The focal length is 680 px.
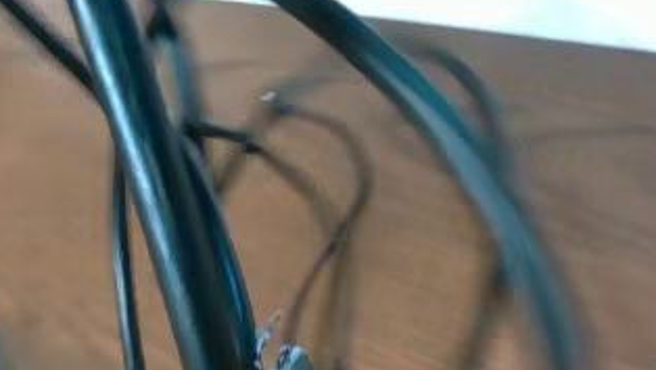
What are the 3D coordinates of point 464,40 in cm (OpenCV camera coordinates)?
(10.5, -11.3, 54.8)

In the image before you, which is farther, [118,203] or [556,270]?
[118,203]

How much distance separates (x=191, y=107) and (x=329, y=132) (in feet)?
0.447

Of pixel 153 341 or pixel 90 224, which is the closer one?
pixel 153 341

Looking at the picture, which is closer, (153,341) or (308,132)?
(153,341)

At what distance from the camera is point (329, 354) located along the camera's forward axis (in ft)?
1.432

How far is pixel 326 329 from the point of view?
446mm

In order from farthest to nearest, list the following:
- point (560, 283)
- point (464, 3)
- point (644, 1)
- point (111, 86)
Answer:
point (464, 3) > point (644, 1) > point (560, 283) > point (111, 86)

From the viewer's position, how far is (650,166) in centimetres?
45.4

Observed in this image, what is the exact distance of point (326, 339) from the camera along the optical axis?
44.2 centimetres

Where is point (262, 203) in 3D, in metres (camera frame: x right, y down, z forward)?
(-0.051, 0.014, 0.512)

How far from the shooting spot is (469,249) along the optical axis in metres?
0.452

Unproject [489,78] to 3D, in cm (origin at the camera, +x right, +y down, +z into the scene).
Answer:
(11.8, -7.9, 52.2)

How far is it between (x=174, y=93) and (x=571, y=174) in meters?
0.337

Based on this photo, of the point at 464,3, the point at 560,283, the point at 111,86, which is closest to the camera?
the point at 111,86

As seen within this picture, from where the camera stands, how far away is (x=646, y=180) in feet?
1.474

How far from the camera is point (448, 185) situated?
1.584 feet

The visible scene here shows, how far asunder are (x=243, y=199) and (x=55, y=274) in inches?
6.56

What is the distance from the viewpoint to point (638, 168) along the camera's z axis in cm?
45.5

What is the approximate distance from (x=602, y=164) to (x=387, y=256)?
15.0 cm

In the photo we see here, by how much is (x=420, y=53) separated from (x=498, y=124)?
3.71 inches

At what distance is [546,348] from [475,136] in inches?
6.14

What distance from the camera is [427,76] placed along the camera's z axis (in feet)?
1.765
